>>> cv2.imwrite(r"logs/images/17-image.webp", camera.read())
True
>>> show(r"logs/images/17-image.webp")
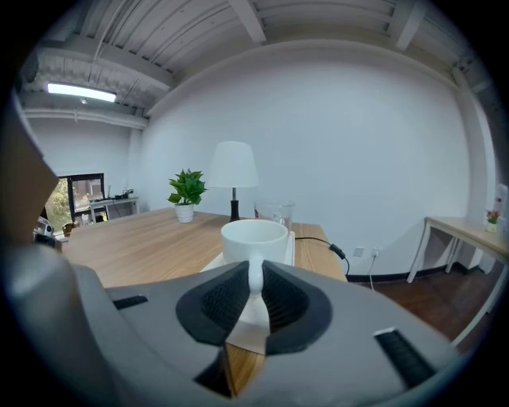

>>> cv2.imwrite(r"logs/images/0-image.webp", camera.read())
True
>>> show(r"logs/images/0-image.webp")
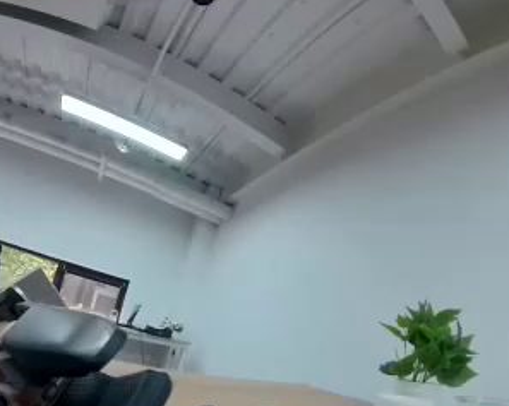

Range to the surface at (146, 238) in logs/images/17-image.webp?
0.382 m
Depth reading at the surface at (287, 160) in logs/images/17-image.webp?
1.039 m
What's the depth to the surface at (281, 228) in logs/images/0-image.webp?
2.359 m
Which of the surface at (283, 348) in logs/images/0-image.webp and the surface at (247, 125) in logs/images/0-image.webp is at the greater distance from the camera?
The surface at (247, 125) in logs/images/0-image.webp
